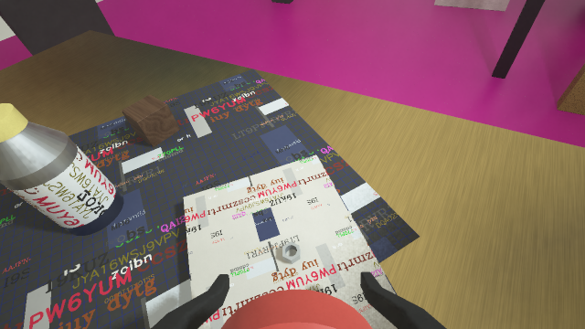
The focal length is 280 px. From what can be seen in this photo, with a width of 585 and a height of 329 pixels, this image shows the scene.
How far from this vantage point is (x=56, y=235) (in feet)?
0.869

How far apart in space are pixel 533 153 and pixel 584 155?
0.140 feet

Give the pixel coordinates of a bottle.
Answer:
(55, 175)

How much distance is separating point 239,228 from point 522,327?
0.676 feet

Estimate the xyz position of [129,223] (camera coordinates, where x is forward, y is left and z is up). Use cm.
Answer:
(26.6, 15.5, -5.6)

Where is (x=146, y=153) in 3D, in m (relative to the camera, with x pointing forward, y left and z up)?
(0.330, 0.172, 0.012)

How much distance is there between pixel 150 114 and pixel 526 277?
0.374m

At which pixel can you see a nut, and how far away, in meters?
[291, 247], 0.212 meters

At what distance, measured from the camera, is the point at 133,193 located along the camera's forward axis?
0.954ft

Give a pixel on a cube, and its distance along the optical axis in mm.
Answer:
(151,120), 320 mm

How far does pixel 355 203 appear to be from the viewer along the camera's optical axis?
25.6 centimetres

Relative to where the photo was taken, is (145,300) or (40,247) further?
(40,247)

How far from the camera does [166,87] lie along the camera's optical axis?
431 mm

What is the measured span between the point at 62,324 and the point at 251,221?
158 millimetres

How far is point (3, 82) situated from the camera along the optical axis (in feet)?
1.637

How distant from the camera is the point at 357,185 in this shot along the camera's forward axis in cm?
26.9

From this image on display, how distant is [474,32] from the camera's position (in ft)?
7.525

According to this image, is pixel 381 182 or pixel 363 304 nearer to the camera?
pixel 363 304

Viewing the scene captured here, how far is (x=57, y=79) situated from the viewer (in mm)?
488

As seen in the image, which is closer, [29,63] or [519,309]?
[519,309]

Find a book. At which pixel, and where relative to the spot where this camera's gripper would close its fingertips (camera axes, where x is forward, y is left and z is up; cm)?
[266, 223], offset (6.9, 2.3, 1.9)
